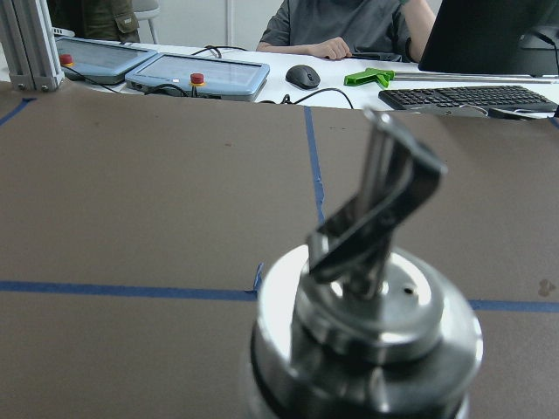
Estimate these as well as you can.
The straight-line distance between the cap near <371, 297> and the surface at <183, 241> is 287 mm.
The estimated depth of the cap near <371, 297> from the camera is 88 mm.
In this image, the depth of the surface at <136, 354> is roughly 262 mm.
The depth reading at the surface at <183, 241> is 356 mm.
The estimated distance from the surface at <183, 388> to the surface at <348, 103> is 798 mm.
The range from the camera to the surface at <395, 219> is 74 mm.
